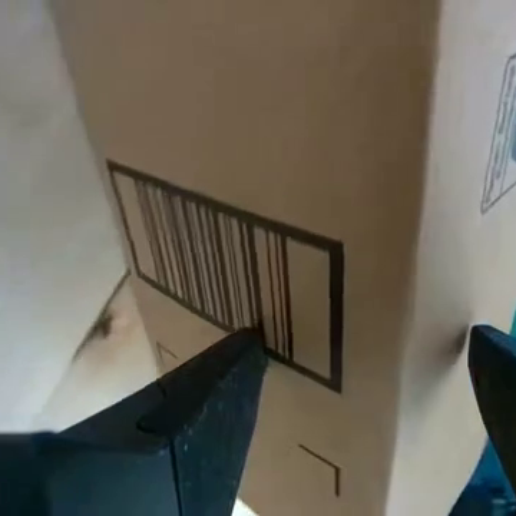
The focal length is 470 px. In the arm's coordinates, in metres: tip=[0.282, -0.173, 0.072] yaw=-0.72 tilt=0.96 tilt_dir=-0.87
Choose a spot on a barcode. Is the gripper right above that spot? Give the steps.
Barcode: at (228, 280)
Spot straight below the gripper: (352, 342)
Error right in the image ~ -0.016 m
Error up in the image ~ 0.017 m
Image right, in the arm's axes = (cos(yaw), sin(yaw)) = (cos(-0.72), sin(-0.72)) = (0.752, -0.659)
Image up, in the arm's axes = (-sin(yaw), cos(yaw)) = (0.659, 0.752)
Move = error right * image right + error up * image up = -0.016 * (0.752, -0.659) + 0.017 * (0.659, 0.752) = (-0.001, 0.023) m
Goal = tip + move = (0.282, -0.173) + (-0.001, 0.023) = (0.281, -0.150) m
Distance to move = sqrt((-0.001)**2 + 0.023**2) = 0.023 m
Lined up (within 0.02 m)? 0.023 >= 0.02, so no
